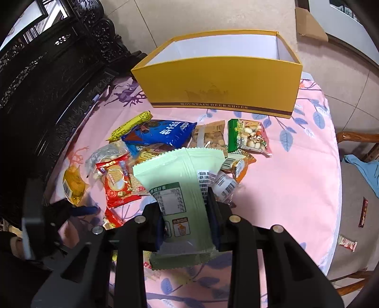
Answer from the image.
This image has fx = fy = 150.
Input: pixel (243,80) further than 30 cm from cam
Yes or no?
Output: No
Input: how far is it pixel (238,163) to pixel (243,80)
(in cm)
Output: Approximately 13.5 cm
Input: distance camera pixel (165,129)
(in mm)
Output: Approximately 241 mm
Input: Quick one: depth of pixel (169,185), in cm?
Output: Approximately 10.5 cm
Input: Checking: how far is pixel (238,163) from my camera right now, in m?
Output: Approximately 0.183 m
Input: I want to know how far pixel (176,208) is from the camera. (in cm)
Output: Approximately 9.9 cm
